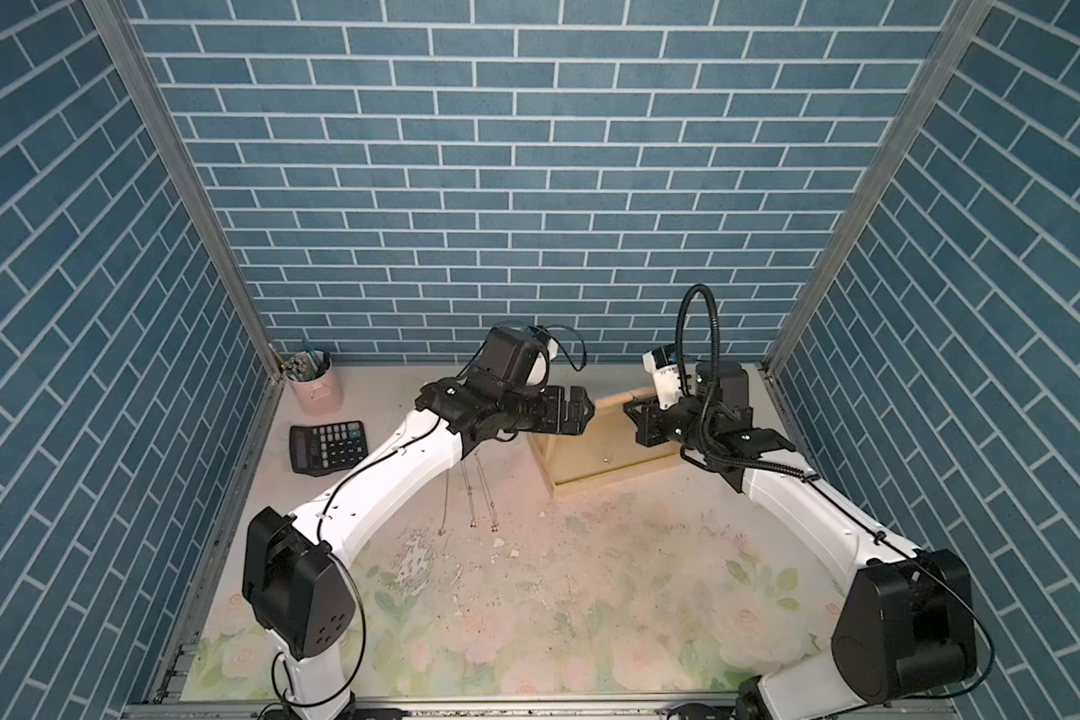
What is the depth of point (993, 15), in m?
0.72
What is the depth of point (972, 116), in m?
0.76
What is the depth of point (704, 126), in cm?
85.8
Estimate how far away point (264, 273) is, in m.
1.08
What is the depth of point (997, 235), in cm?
70.5
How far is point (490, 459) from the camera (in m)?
1.06
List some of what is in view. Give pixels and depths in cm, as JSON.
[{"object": "pens in pink cup", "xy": [302, 366], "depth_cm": 98.9}, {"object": "pink pen holder cup", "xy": [323, 396], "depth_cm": 107.7}, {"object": "black desk calculator", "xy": [315, 449], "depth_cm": 105.0}]
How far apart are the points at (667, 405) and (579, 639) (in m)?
0.40
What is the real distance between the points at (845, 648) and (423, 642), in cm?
59.4
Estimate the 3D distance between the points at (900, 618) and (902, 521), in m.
0.56
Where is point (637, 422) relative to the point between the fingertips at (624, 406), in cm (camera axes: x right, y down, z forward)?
1.3, 2.5, -3.7
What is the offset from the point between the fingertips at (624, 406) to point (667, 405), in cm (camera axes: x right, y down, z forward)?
4.2, -0.1, -9.4
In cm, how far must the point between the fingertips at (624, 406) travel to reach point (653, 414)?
10.7
